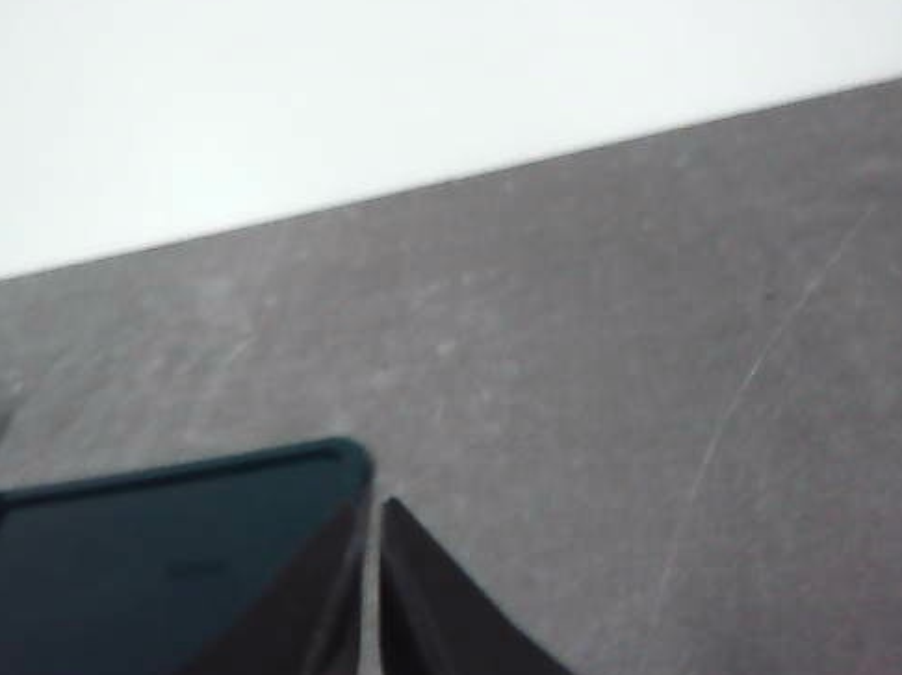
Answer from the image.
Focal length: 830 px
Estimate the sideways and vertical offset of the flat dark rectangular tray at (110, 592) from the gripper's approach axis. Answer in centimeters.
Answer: 12.5 centimeters left, then 19.8 centimeters down
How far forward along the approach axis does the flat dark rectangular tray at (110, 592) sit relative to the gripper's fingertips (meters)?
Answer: 0.233 meters
